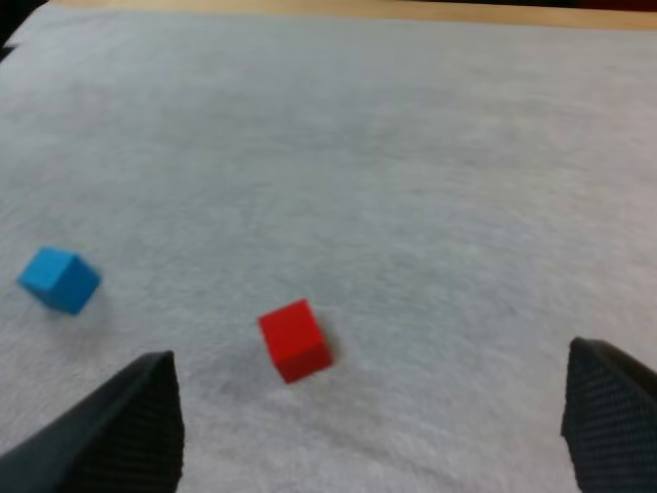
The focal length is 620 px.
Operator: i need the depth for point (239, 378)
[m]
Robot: I'd estimate 0.465 metres.
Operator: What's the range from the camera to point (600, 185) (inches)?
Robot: Approximately 19.8 inches.
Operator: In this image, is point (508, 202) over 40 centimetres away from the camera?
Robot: Yep
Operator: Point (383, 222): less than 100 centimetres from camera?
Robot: Yep
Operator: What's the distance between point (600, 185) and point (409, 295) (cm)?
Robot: The distance is about 17.9 centimetres.
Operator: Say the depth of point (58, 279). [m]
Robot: 0.498 metres from the camera.
